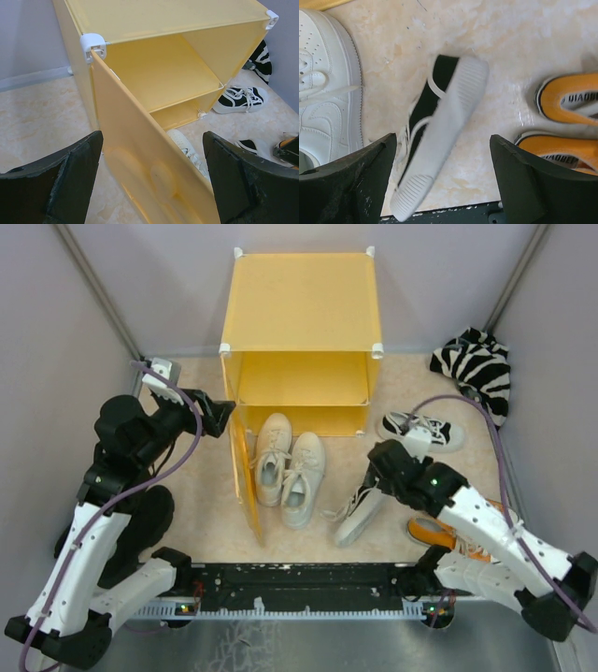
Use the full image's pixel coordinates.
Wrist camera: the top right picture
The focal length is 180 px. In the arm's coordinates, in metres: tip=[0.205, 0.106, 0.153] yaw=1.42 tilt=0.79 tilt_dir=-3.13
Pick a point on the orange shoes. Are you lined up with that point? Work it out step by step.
Orange shoes: at (567, 100)
Spot straight below the gripper: (453, 126)
Error right in the image ≈ 0.148 m
Error up in the image ≈ 0.031 m
Image right, in the arm's axes = (cos(yaw), sin(yaw)) = (cos(1.42), sin(1.42)) = (0.150, 0.989)
Image up, in the arm's axes = (-sin(yaw), cos(yaw)) = (-0.989, 0.150)
Move = error right × image right + error up × image up = 0.148 × (0.150, 0.989) + 0.031 × (-0.989, 0.150) = (-0.008, 0.151) m
New position = tip + move = (0.205, 0.106) + (-0.008, 0.151) = (0.197, 0.257) m
Distance to move = √((-0.008)² + 0.151²) = 0.151 m
Lined up (within 0.02 m)? 0.151 ≥ 0.02, so no
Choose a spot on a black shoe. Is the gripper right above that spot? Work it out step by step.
Black shoe: at (439, 135)
Spot straight below the gripper: (453, 126)
Error right in the image ≈ -0.015 m
Error up in the image ≈ -0.010 m
Image right, in the arm's axes = (cos(yaw), sin(yaw)) = (cos(1.42), sin(1.42)) = (0.150, 0.989)
Image up, in the arm's axes = (-sin(yaw), cos(yaw)) = (-0.989, 0.150)
Move = error right × image right + error up × image up = -0.015 × (0.150, 0.989) + (-0.010) × (-0.989, 0.150) = (0.008, -0.016) m
New position = tip + move = (0.205, 0.106) + (0.008, -0.016) = (0.213, 0.090) m
Distance to move = √(0.008² + (-0.016)²) = 0.018 m
Lined up (within 0.02 m)? 0.018 < 0.02, so yes
